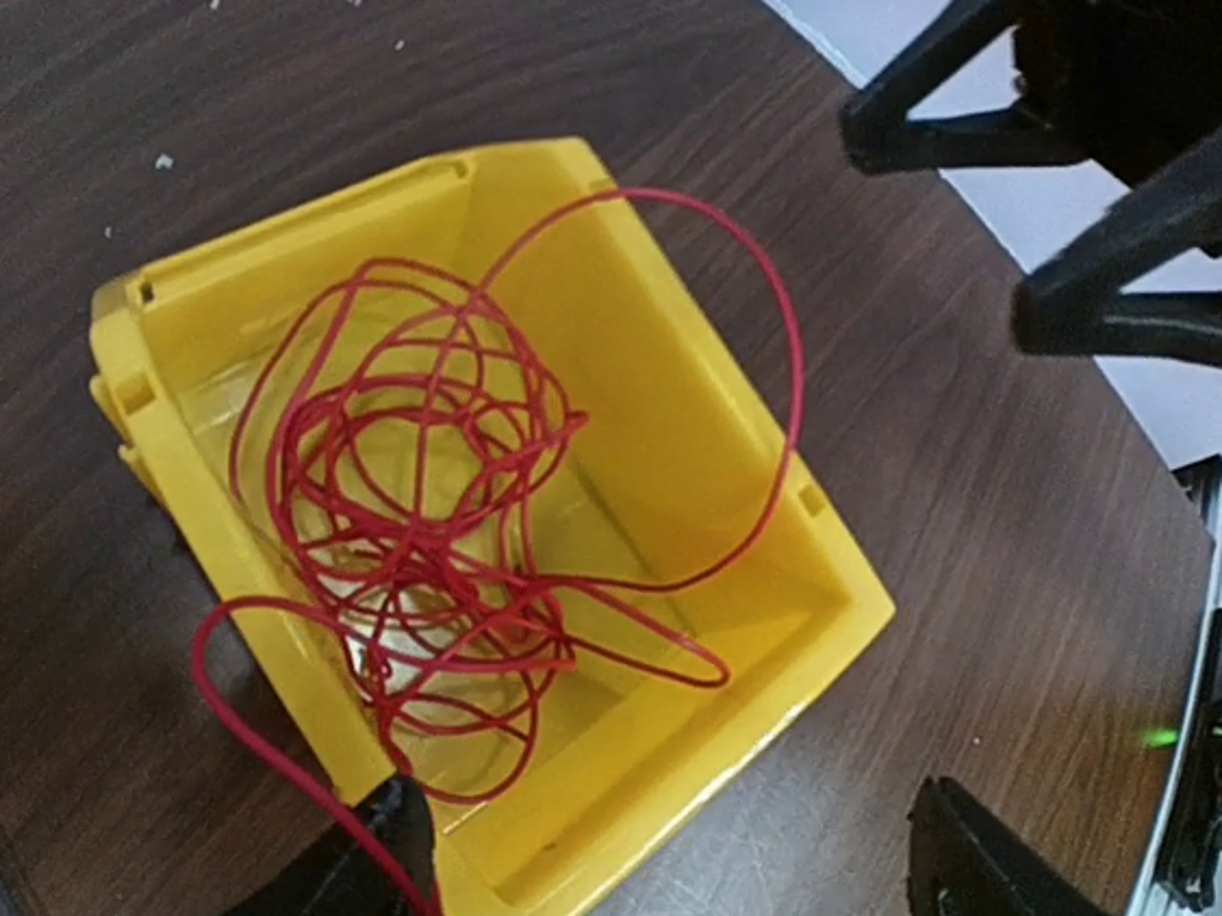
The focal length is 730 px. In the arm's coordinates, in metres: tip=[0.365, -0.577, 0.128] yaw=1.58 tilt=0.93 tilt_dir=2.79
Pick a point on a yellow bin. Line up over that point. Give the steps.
Yellow bin: at (656, 491)
Spot straight below the gripper: (545, 792)
Error right in the image ≈ 0.031 m
Error up in the image ≈ 0.079 m
Image right, in the arm's axes = (cos(yaw), sin(yaw)) = (cos(1.58), sin(1.58)) = (-0.009, 1.000)
Image up, in the arm's axes = (-sin(yaw), cos(yaw)) = (-1.000, -0.009)
Move = error right × image right + error up × image up = 0.031 × (-0.009, 1.000) + 0.079 × (-1.000, -0.009) = (-0.079, 0.030) m
Goal = tip + move = (0.365, -0.577) + (-0.079, 0.030) = (0.286, -0.547) m
Length of the move = √((-0.079)² + 0.030²) = 0.085 m
Lined up to begin with (within 0.02 m)? 0.085 ≥ 0.02, so no
